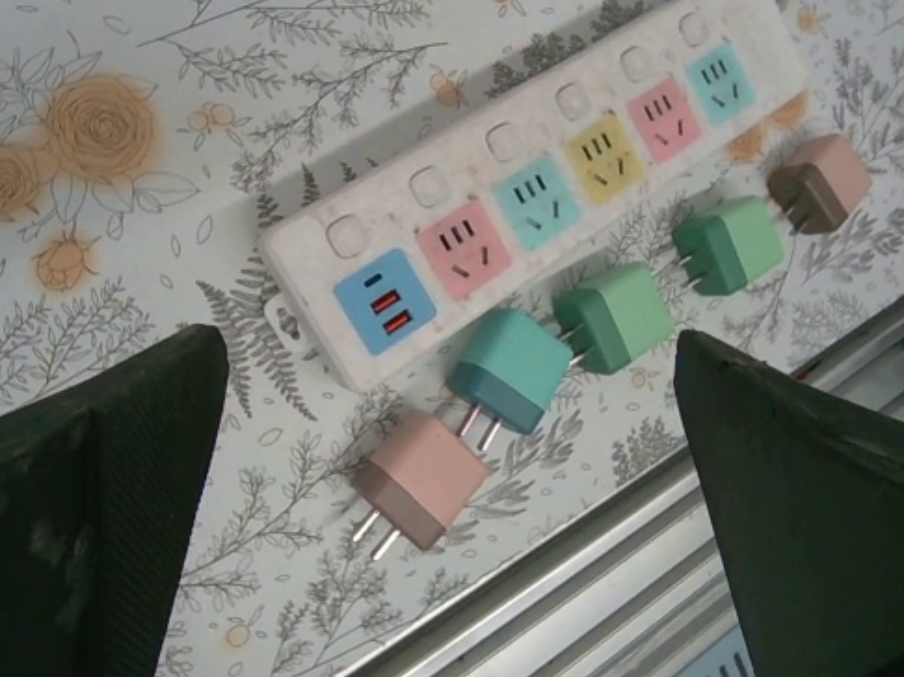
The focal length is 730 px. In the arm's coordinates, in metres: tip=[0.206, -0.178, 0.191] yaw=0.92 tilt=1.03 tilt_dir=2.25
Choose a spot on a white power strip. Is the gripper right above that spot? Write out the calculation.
White power strip: at (523, 203)
Spot straight below the gripper: (305, 336)
Error right in the picture ≈ 0.095 m
Error up in the picture ≈ 0.060 m
Picture right, in the arm's axes = (cos(yaw), sin(yaw)) = (cos(0.92), sin(0.92)) = (0.606, 0.796)
Picture up, in the arm's axes = (-sin(yaw), cos(yaw)) = (-0.796, 0.606)
Move = error right × picture right + error up × picture up = 0.095 × (0.606, 0.796) + 0.060 × (-0.796, 0.606) = (0.010, 0.112) m
Goal = tip + move = (0.206, -0.178) + (0.010, 0.112) = (0.216, -0.066) m
Distance to move = √(0.010² + 0.112²) = 0.112 m
Lined up (within 0.02 m)? 0.112 ≥ 0.02, so no
